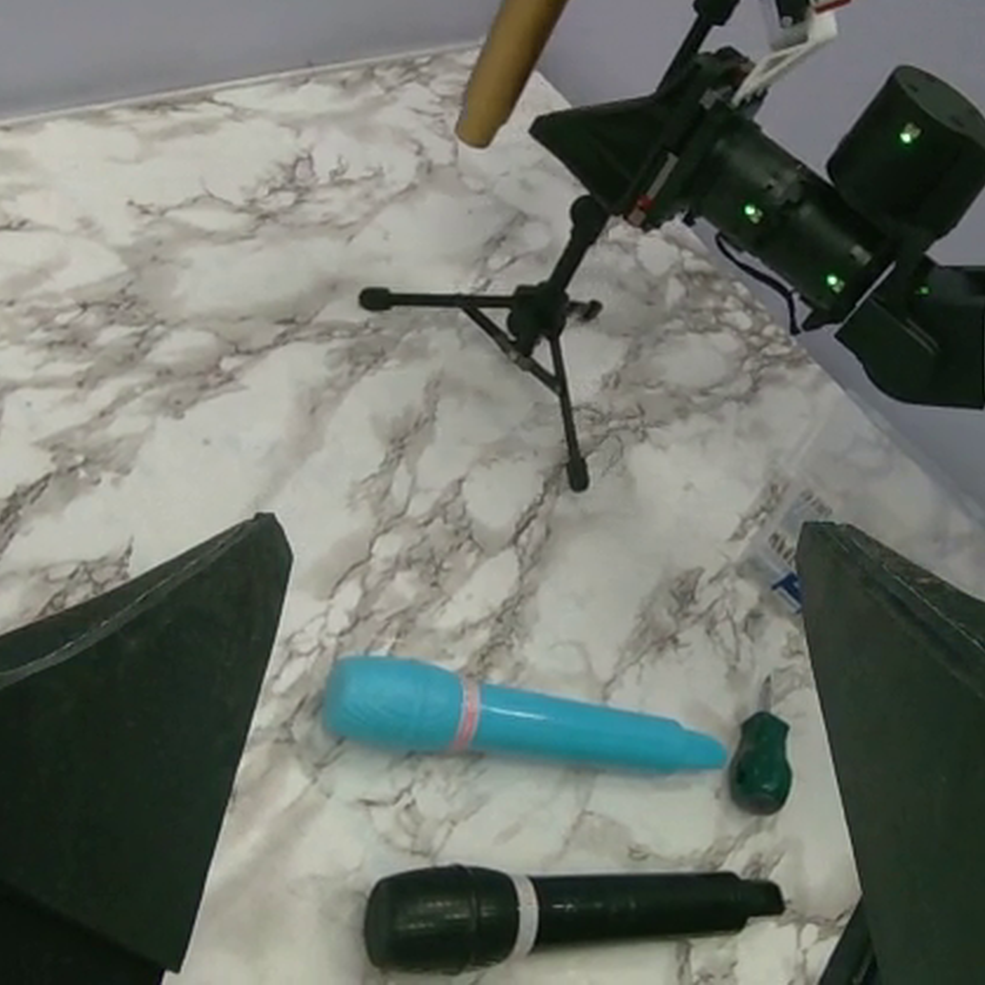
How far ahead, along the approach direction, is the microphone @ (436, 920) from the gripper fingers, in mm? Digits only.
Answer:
11
